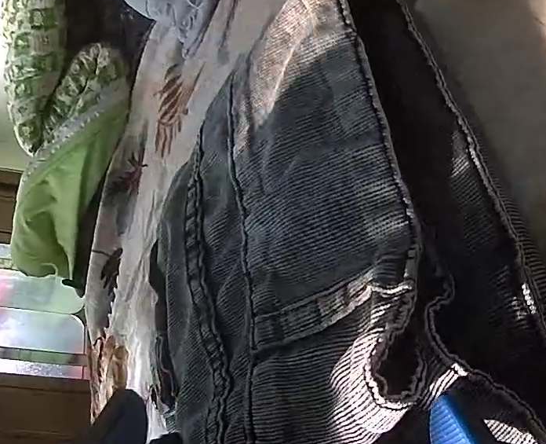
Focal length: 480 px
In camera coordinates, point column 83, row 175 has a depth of 72.4 centimetres.
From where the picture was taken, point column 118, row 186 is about 72.6 centimetres away.
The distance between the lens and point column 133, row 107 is 72.3 centimetres.
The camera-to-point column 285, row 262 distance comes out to 16.4 centimetres.
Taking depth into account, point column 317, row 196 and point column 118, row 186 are 62.3 centimetres apart.
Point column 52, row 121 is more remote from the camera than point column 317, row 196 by 57.3 centimetres.
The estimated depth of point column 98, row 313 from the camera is 72.9 centimetres.
